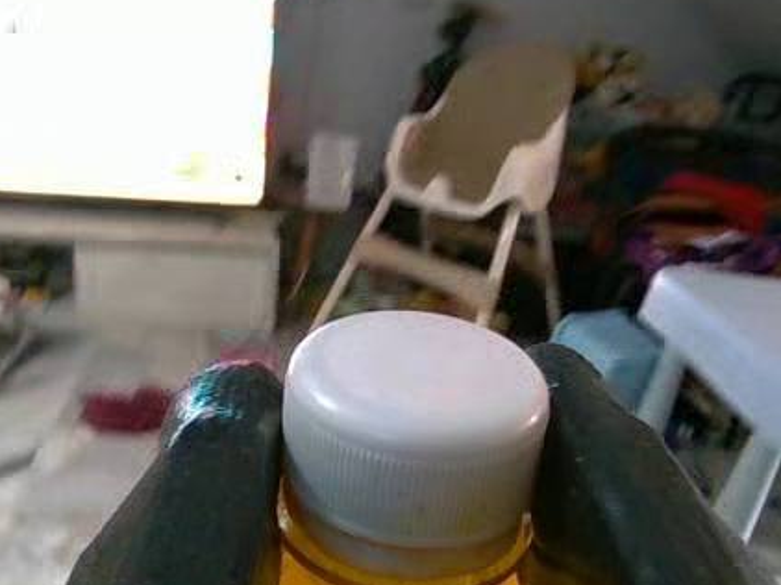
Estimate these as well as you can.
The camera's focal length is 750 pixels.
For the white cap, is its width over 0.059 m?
no
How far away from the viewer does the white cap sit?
approximately 0.071 m
